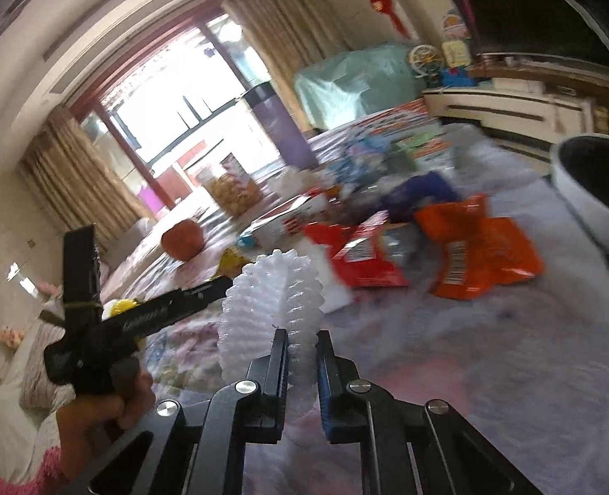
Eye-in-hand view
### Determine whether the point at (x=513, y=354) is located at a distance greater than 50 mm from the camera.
Yep

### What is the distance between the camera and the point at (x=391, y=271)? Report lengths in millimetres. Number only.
152

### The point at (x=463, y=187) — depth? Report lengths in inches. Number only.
7.7

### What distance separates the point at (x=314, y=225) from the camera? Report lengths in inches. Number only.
6.8

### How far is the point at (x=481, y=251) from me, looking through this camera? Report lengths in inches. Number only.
5.0

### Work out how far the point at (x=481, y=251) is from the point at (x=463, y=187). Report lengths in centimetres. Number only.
9.7

